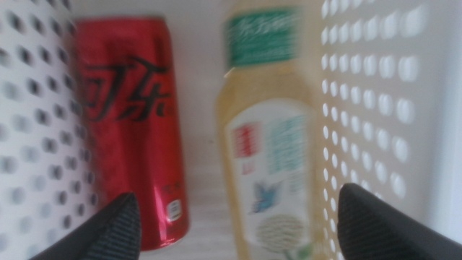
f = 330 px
distant one of the spot at (325, 151), the blurred tea bottle at (270, 138): The spot at (325, 151)
the blurred tea bottle at (270, 138)–the spot at (55, 194) distance: 122 millimeters
true distance the spot at (274, 133) to the spot at (325, 151): 72 millimeters
range the spot at (457, 178) to the spot at (195, 60): 215 millimeters
foreground pick, the spot at (457, 178) vs the spot at (51, 223): The spot at (51, 223)
the spot at (55, 194) distance from lens: 177 millimeters
shallower of the spot at (95, 57) and the spot at (195, 60): The spot at (95, 57)
